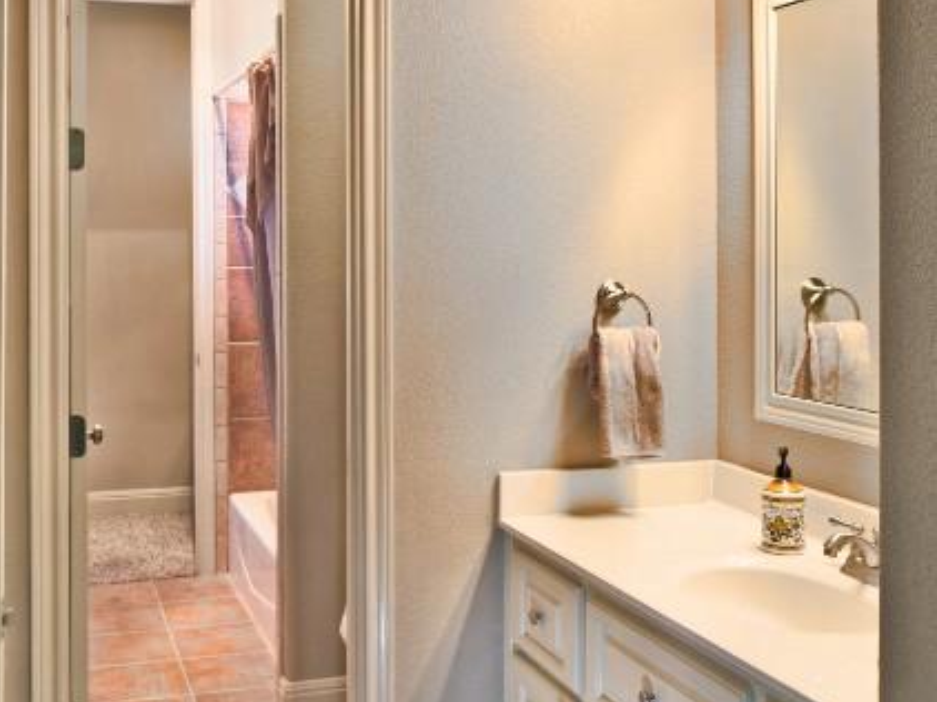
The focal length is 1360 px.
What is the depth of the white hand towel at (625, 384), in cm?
283.4
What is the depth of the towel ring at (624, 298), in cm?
287.7
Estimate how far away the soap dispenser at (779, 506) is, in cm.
253.9
